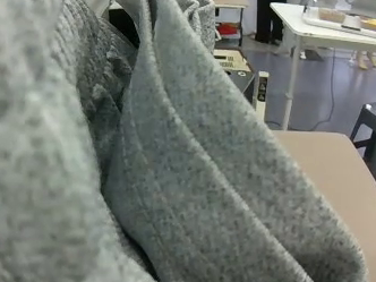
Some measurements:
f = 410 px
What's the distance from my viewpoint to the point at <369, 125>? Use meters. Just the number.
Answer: 2.119
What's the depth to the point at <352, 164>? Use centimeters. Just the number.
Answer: 78.8
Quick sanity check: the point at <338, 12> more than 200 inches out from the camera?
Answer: No
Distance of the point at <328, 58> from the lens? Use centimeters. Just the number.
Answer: 409.3
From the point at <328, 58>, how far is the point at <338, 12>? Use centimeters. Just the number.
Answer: 243.4
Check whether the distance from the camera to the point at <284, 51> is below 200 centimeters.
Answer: No
